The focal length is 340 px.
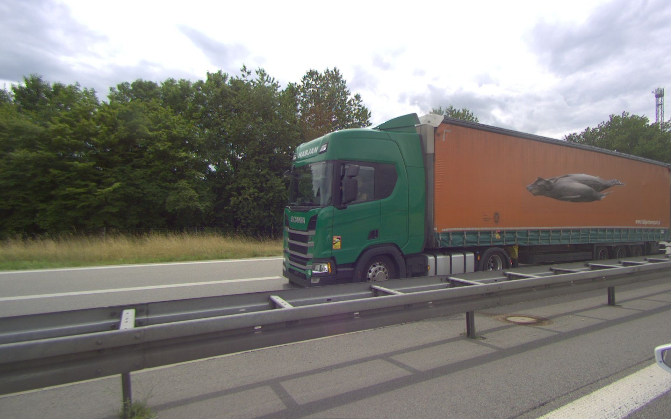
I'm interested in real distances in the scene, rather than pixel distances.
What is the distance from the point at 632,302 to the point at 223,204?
2863 centimetres

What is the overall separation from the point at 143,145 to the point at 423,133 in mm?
29416

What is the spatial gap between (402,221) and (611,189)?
9.59 metres

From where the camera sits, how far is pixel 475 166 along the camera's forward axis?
8.76m

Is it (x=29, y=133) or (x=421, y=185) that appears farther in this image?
(x=29, y=133)

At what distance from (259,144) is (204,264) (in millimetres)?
19332

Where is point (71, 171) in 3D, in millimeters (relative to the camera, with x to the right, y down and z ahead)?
(-17829, -2564, 22979)

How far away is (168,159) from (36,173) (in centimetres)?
811

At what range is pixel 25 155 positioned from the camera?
877 inches

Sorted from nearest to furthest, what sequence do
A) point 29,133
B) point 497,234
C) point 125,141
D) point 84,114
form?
point 497,234, point 29,133, point 84,114, point 125,141

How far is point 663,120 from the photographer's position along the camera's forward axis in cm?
3798

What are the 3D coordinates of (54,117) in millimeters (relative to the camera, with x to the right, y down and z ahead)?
(-20722, -6663, 25115)

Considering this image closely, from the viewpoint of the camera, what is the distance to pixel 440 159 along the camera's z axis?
826 centimetres

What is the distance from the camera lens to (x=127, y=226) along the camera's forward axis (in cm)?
2568

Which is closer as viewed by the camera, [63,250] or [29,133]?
[63,250]

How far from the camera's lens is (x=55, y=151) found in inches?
908

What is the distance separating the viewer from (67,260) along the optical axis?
490 inches

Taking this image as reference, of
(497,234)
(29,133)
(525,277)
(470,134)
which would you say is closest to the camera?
(525,277)

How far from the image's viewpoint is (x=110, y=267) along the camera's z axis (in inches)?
402

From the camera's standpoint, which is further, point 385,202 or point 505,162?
point 505,162

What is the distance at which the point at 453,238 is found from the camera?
27.7 feet

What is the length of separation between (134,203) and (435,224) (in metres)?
24.8

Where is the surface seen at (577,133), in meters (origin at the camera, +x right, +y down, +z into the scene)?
(28.69, -9.08, 41.22)
